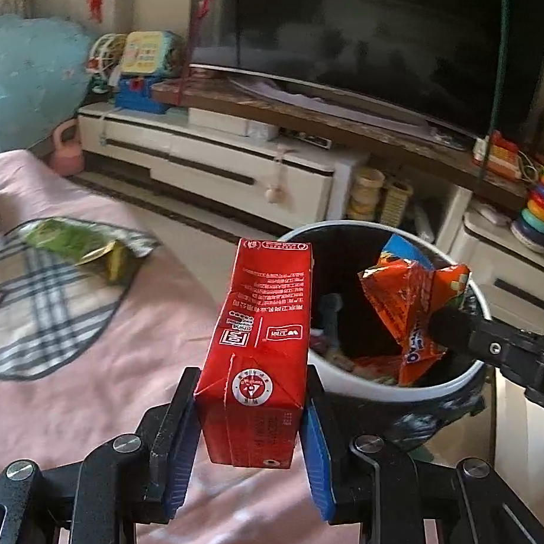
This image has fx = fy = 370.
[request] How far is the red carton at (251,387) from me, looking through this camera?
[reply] about 9.8 cm
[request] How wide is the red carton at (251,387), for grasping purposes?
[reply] about 2.9 cm
